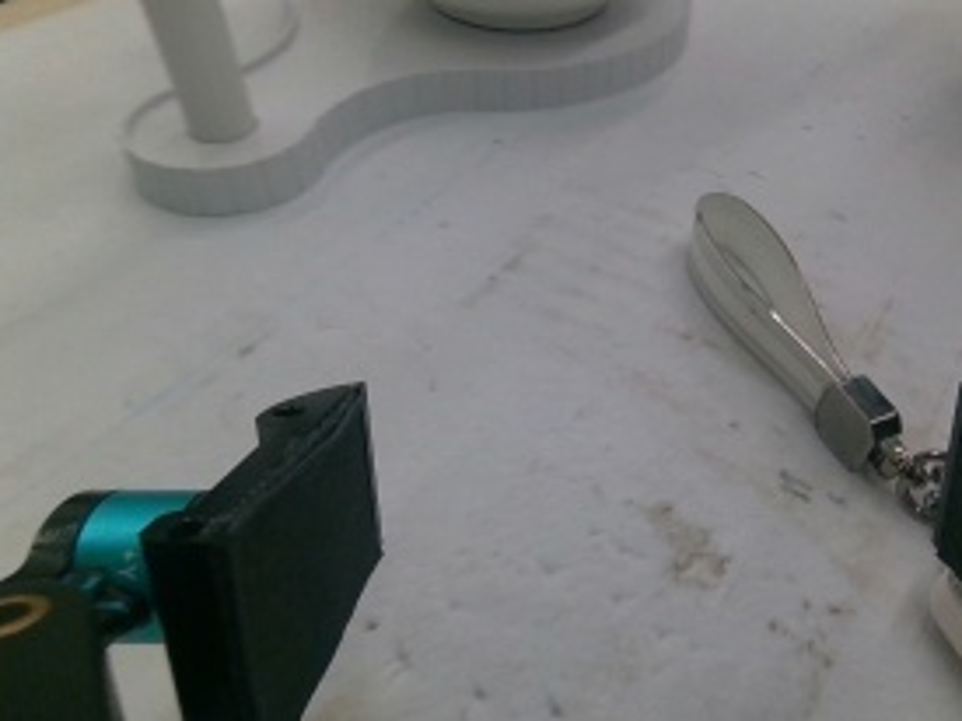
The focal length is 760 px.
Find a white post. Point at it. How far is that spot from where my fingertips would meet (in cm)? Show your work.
Where the fingertips would meet: at (656, 470), depth ≈ 11.4 cm
White post: at (229, 120), depth ≈ 22.7 cm
Forward = object depth - fingertip depth = 22.7 - 11.4 = 11.3 cm
Right of the fingertips ≈ -11.8 cm
Down from the fingertips ≈ -9.7 cm
Total distance = √(forward² + right² + down²) = √(11.3² + (-11.8)² + (-9.7)²) = 19.0 cm
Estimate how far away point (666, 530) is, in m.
0.164
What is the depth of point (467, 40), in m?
0.278
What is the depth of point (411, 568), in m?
0.156
